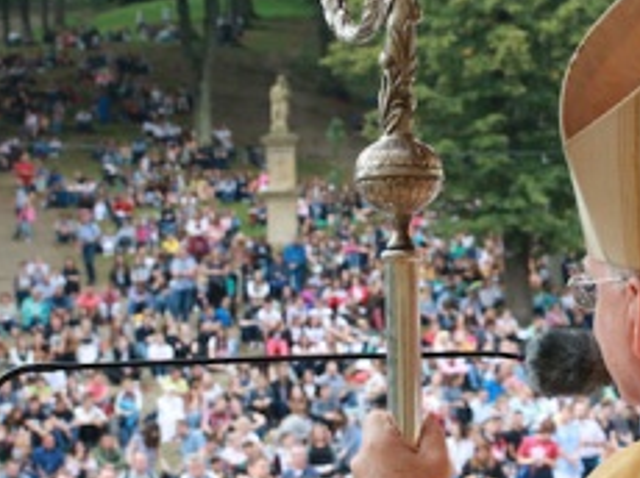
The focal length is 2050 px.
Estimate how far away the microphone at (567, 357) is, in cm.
145.9
